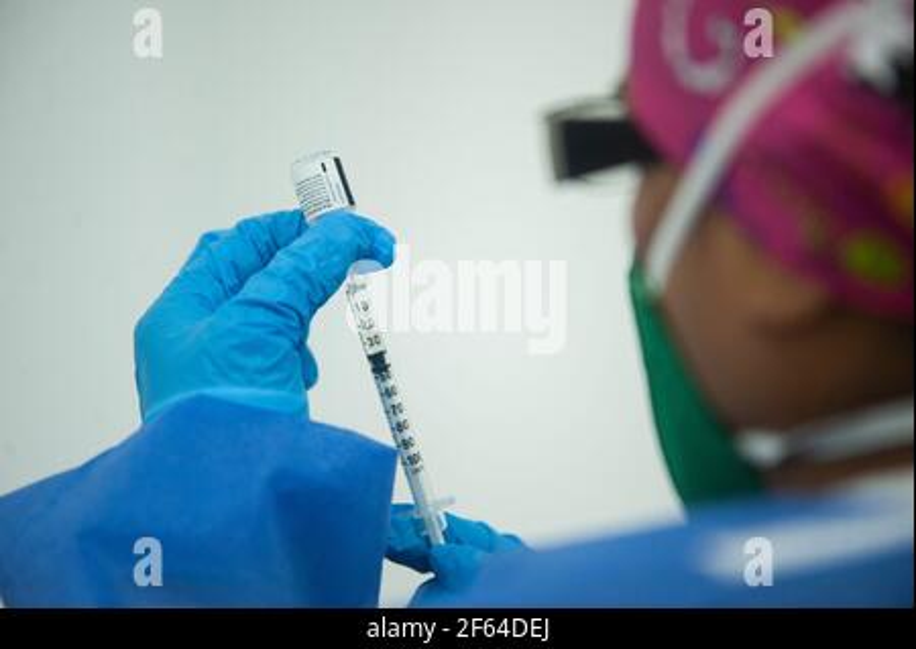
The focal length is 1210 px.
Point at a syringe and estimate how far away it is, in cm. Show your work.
Pixel: (326, 200)
Opposite edges: (310, 155), (440, 542)
Size in the image = √((440 - 310)² + (542 - 155)²) = 408 px
Real size ≈ 13.0 cm
Depth = focal length × real size / size in the image = 1210 × 13.0 / 408 = 38.6 cm
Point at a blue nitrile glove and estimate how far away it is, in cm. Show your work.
Pixel: (249, 310)
Opposite edges: (141, 399), (365, 218)
Size in the image = √((365 - 141)² + (399 - 218)²) = 288 px
Real size ≈ 8.8 cm
Depth = focal length × real size / size in the image = 1210 × 8.8 / 288 = 37.0 cm
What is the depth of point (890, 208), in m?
0.268
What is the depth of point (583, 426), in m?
0.436
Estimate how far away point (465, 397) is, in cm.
44.9
